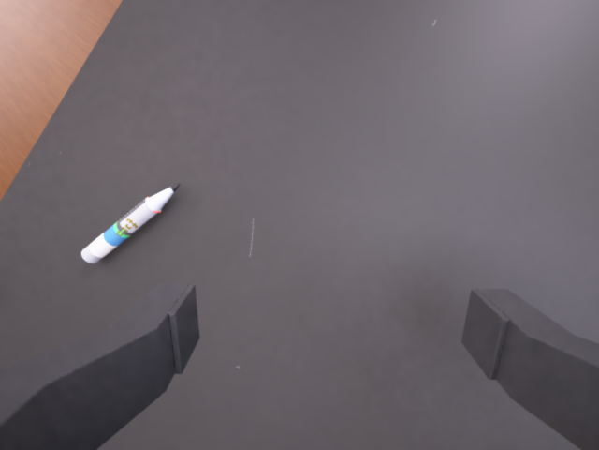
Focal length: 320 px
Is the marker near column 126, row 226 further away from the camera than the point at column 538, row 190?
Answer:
Yes.
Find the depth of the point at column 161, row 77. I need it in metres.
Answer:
0.302 metres.
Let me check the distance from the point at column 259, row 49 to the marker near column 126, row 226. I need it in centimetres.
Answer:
18.5 centimetres.
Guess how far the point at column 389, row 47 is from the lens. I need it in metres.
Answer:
0.219 metres.
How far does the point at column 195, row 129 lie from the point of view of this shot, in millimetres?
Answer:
276 millimetres.
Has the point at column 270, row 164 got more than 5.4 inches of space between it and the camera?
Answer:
Yes.
